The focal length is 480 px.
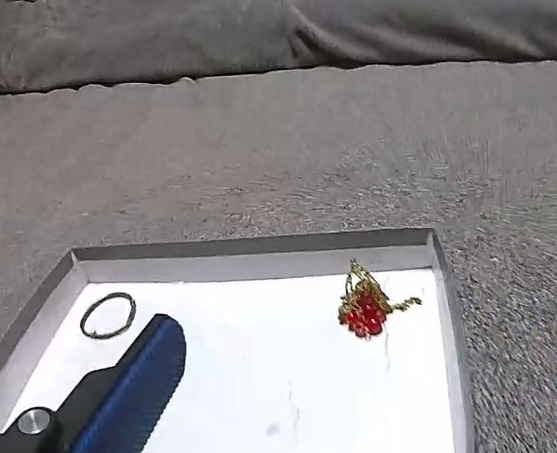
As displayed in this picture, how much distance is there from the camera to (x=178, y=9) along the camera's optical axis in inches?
33.85

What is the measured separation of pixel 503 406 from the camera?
0.728 ft

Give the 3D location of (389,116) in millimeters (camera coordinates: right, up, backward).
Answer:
(127, 127, -538)

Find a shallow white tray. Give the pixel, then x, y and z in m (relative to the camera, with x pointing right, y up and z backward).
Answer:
[254,247], at (-0.017, -0.015, -0.340)

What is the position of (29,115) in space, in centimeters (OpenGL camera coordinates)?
(-49.4, 19.8, -83.3)

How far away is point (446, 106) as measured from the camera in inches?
20.84

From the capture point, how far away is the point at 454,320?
0.815ft

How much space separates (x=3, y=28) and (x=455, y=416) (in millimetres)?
1340

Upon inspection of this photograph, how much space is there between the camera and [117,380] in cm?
8.9

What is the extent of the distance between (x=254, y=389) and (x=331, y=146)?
0.984ft

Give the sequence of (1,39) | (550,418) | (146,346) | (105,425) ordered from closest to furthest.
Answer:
(105,425) < (146,346) < (550,418) < (1,39)

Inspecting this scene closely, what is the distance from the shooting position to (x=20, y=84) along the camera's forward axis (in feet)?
3.22

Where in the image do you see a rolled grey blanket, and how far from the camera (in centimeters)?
(380,18), 67.0 centimeters

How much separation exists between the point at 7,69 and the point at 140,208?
816 mm

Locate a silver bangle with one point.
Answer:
(107, 317)

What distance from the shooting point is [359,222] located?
15.39 inches

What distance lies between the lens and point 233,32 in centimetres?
76.5

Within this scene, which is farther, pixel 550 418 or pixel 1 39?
pixel 1 39

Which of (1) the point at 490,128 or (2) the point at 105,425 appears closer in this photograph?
(2) the point at 105,425

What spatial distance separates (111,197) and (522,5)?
61.8 cm
